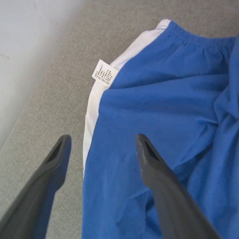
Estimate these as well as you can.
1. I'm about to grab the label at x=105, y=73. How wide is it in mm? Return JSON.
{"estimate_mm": 23}
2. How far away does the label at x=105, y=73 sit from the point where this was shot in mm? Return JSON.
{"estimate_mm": 213}
